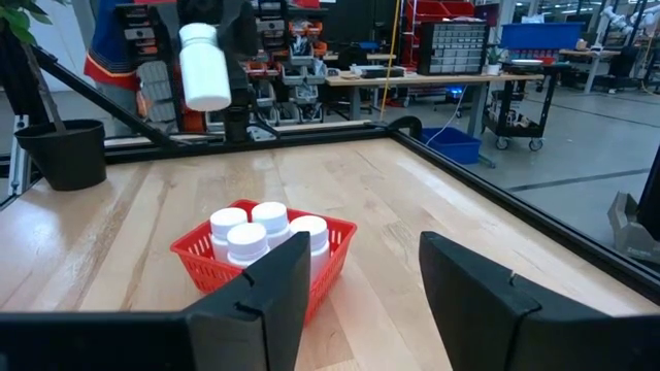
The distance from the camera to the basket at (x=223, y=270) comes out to 1.0 ft.
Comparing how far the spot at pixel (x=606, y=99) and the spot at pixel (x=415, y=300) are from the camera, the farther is the spot at pixel (x=606, y=99).
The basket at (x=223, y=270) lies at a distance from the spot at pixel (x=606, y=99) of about 22.3 ft.
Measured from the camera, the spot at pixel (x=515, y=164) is 9.4 ft away.
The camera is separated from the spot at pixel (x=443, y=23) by 7.8 ft.
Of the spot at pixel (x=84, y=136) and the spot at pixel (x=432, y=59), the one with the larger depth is the spot at pixel (x=432, y=59).
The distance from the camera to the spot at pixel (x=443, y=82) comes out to 7.9 ft.
